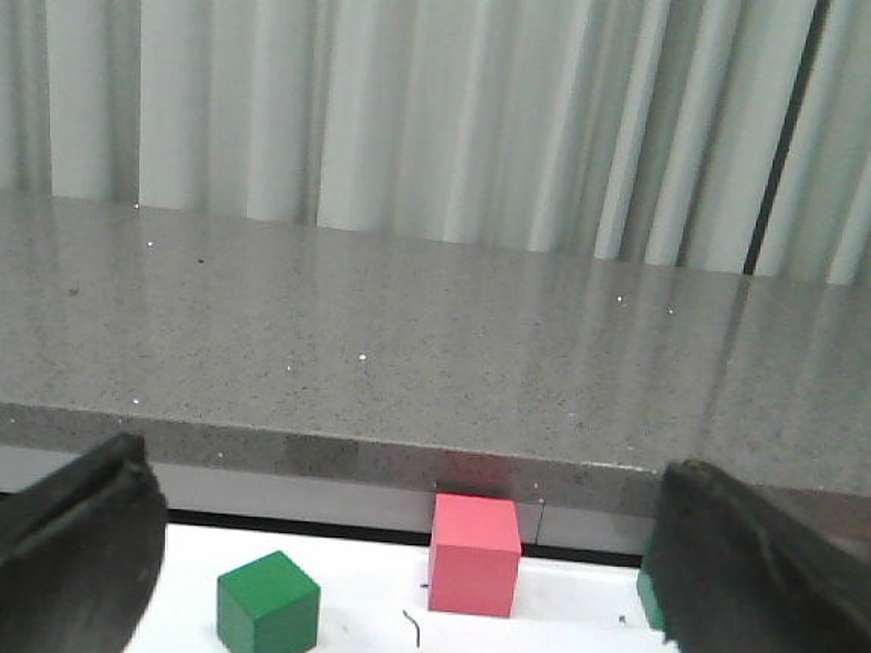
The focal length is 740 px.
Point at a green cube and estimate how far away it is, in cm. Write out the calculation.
Pixel: (267, 597)
Endpoints: (220, 635), (319, 586)
Size in pixels = √((319 − 220)² + (635 − 586)²) = 110 px
Real size ≈ 7.2 cm
Depth = focal length × real size / size in pixels = 740 × 7.2 / 110 = 48.4 cm
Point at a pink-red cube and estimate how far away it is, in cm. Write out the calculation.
Pixel: (476, 544)
Endpoints: (468, 612), (481, 497)
Size in pixels = √((481 − 468)² + (612 − 497)²) = 116 px
Real size ≈ 8.0 cm
Depth = focal length × real size / size in pixels = 740 × 8.0 / 116 = 51.0 cm
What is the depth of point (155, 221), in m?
1.070
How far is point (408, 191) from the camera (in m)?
1.167
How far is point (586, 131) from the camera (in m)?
1.120
